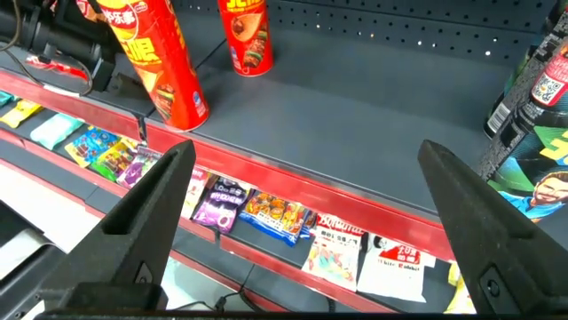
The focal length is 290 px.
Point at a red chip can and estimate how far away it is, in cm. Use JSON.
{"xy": [140, 19], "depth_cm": 27.0}
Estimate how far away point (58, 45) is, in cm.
33.3
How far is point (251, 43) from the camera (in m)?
0.416
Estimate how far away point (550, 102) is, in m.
0.180
